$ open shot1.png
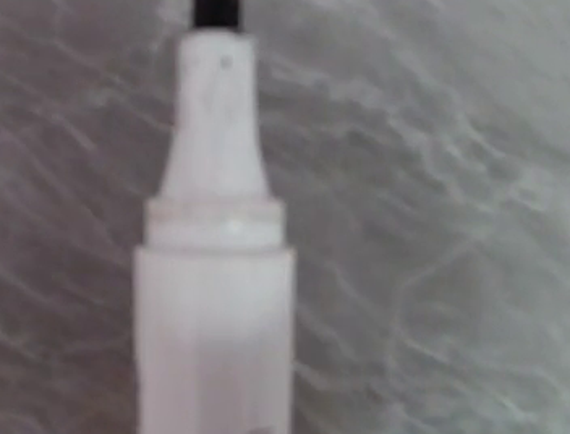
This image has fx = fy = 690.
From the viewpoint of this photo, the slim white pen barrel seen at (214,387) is 5.5 cm away.
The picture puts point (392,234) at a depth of 11.1 cm.
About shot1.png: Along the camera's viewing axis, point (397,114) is 11.0 cm out.
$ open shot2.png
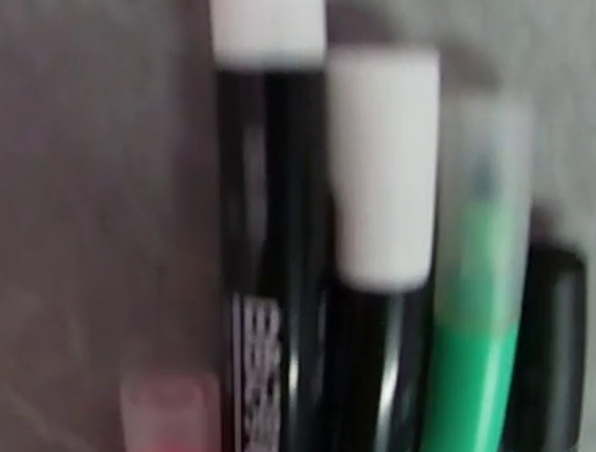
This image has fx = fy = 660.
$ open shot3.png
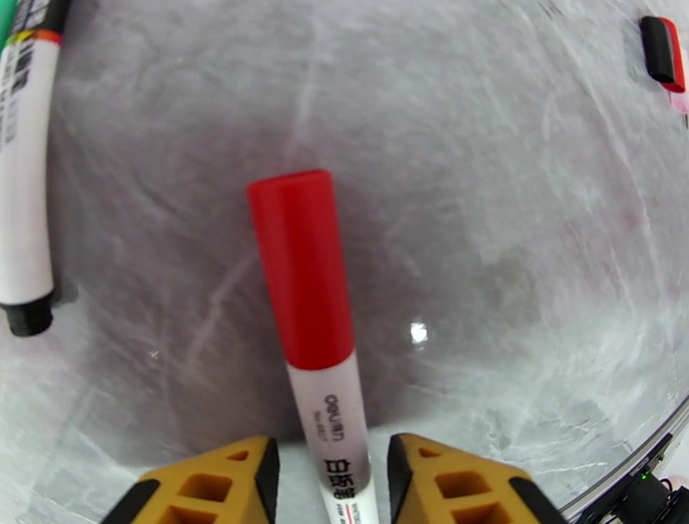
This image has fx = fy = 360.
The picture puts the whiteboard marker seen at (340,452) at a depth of 7.9 cm.
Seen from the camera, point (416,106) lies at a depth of 7.5 cm.
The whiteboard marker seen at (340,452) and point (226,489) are 2.9 cm apart.
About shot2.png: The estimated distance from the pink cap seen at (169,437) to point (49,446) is 2.4 cm.
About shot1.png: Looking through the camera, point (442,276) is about 11.2 cm away.
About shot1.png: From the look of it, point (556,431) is 11.7 cm from the camera.
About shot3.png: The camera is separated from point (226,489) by 7.1 cm.
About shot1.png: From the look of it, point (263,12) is 10.7 cm from the camera.
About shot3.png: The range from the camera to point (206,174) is 7.0 cm.
